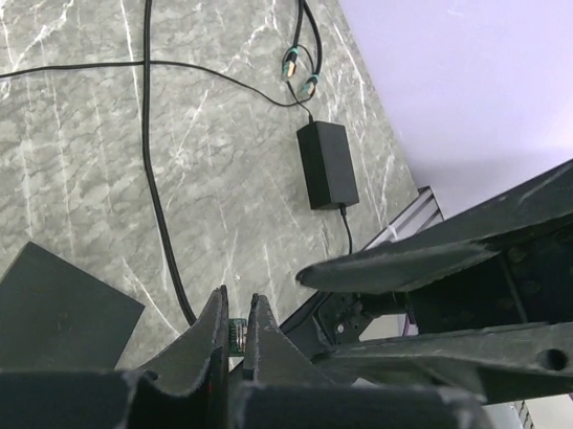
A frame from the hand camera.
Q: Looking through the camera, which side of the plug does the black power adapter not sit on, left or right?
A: Left
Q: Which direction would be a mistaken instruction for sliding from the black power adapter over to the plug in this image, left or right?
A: Right
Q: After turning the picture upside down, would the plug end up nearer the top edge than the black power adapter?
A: Yes
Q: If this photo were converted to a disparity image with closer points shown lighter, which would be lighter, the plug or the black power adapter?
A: The plug
